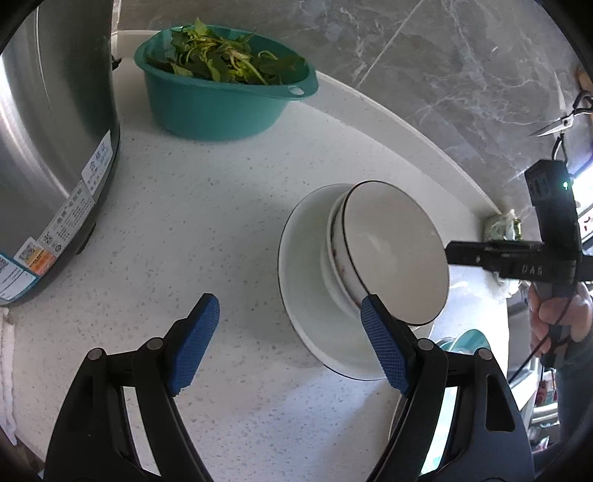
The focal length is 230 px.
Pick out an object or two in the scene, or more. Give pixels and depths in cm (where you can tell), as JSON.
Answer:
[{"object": "steel cooker pot", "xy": [48, 148]}, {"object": "wide white plate", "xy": [308, 297]}, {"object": "speckled white counter", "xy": [208, 230], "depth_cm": 20.0}]

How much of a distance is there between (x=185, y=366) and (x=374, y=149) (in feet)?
1.341

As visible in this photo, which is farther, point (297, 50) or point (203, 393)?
point (297, 50)

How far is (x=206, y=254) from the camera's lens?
0.191 meters

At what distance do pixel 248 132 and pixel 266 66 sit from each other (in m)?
0.087

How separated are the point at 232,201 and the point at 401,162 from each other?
1.121ft

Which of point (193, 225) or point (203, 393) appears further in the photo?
point (193, 225)

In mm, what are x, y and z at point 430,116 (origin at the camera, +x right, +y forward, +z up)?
(267, 329, 230)

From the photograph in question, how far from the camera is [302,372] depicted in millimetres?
180

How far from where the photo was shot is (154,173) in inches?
7.75

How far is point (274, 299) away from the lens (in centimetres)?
19.8

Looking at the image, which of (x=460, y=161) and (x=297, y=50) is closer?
(x=297, y=50)

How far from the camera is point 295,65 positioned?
236 mm

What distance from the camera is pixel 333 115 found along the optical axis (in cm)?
35.6

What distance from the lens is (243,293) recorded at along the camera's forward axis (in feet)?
0.623

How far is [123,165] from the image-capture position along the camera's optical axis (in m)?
0.185

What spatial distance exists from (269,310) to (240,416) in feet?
0.327

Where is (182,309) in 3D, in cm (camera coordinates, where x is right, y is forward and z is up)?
(-8.5, 16.4, -5.8)
